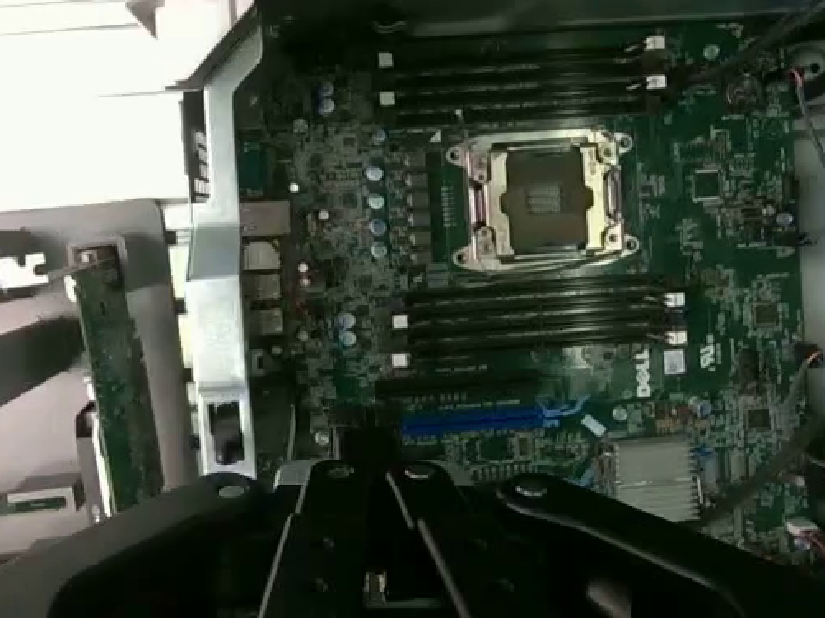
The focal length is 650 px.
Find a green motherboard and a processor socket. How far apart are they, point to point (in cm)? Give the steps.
Green motherboard: at (590, 328), depth ≈ 35.7 cm
Processor socket: at (542, 188), depth ≈ 35.4 cm
Gap in the image plane ≈ 8.2 cm
Depth gap = 35.7 - 35.4 = 0.3 cm
Distance = sqrt(gap in the image plane^2 + depth gap^2) = sqrt(8.2^2 + 0.3^2) = 8.2 cm
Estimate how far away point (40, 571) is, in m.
0.078
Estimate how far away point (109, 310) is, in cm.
31.3
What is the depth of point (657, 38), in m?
0.339
